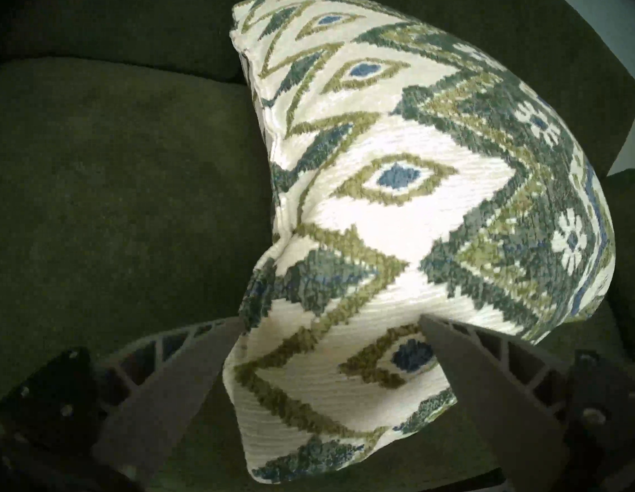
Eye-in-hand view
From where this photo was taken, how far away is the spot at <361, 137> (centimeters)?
14.0

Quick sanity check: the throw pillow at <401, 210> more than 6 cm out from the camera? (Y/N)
Y

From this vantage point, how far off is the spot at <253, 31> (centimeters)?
23.5

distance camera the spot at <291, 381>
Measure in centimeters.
11.3

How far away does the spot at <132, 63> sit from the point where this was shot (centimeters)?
39.4

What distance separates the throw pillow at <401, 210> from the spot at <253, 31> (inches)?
9.6

